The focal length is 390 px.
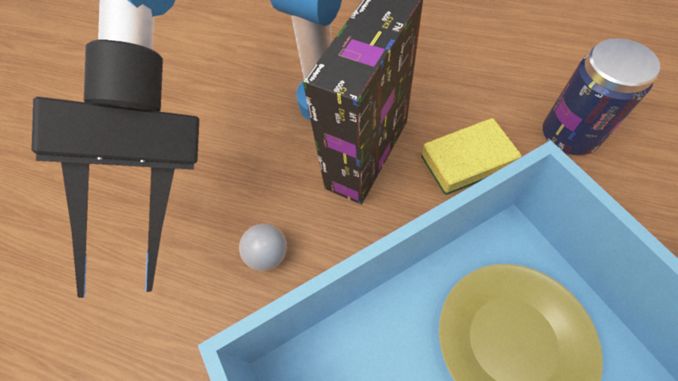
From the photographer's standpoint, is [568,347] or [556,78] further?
[556,78]

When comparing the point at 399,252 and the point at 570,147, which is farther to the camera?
the point at 570,147

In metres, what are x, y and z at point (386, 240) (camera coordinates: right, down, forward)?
(0.045, 0.047, 0.375)

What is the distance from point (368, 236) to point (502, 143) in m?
0.22

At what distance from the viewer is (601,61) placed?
44.0 cm

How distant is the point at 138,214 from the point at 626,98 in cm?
62.1

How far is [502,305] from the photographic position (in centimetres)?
44.7

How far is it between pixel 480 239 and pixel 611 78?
0.746 ft

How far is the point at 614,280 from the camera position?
415 millimetres

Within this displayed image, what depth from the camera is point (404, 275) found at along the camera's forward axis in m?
0.47

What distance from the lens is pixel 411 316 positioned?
1.483 feet

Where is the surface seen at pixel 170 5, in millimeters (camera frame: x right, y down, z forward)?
(-162, -178, 380)

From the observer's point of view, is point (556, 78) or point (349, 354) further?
point (556, 78)

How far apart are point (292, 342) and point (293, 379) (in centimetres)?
3.7

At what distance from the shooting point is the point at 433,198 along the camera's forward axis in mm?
525

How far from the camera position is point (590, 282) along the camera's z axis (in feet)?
1.48

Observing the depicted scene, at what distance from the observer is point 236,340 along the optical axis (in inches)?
13.57
